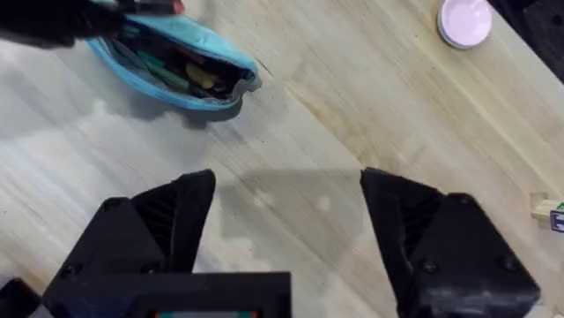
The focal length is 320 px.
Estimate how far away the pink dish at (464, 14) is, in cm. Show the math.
Real size ≈ 7.8 cm
Edge pixels: (439, 24), (491, 24)
Size in pixels = 491 − 439 = 52 px
Distance from the camera = focal length × real size ÷ size in pixels = 320 × 7.8 ÷ 52 = 48.0 cm
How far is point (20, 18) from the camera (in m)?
0.180
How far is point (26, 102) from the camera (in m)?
0.406
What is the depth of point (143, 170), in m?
0.421
